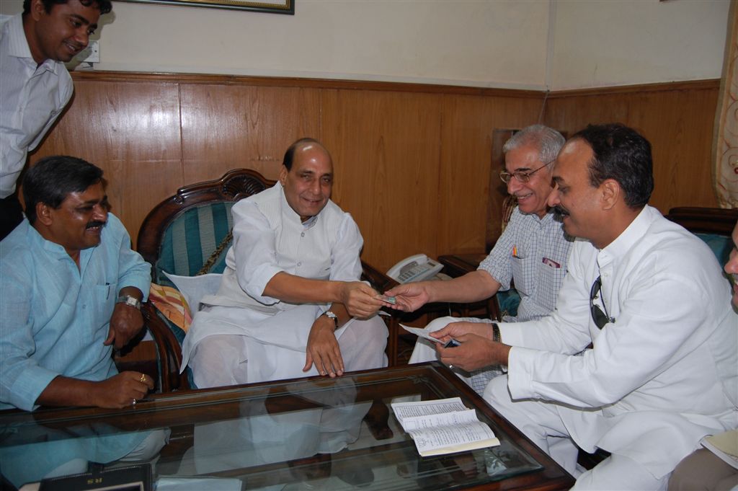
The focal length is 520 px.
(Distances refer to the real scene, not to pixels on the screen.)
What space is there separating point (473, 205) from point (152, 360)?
2.53 metres

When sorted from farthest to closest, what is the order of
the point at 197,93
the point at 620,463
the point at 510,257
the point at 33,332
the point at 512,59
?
the point at 512,59
the point at 197,93
the point at 510,257
the point at 33,332
the point at 620,463

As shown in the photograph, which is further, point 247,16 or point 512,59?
point 512,59

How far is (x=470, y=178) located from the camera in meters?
3.92

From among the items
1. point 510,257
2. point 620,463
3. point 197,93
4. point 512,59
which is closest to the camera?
point 620,463

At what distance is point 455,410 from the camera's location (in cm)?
174

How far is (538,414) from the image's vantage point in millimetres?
2008

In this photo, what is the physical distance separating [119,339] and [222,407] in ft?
2.15

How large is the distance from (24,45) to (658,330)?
280cm

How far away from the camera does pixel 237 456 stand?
1.57 m

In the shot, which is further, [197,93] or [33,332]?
[197,93]

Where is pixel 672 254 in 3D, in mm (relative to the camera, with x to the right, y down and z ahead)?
(958, 27, 1637)

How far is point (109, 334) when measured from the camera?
2162mm

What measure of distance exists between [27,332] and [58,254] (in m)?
0.31

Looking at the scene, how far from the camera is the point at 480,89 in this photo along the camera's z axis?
3.82 meters

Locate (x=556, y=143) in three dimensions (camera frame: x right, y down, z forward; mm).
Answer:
(868, -470, 2398)

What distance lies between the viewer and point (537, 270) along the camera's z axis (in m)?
2.56

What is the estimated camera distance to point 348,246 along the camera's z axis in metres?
2.76

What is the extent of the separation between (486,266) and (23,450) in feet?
6.88

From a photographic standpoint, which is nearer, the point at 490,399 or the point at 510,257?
the point at 490,399

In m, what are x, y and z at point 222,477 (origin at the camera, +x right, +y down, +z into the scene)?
(-0.41, 0.65, 1.46)

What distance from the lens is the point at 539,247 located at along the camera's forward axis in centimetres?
255

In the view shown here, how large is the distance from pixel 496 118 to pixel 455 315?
5.15 ft
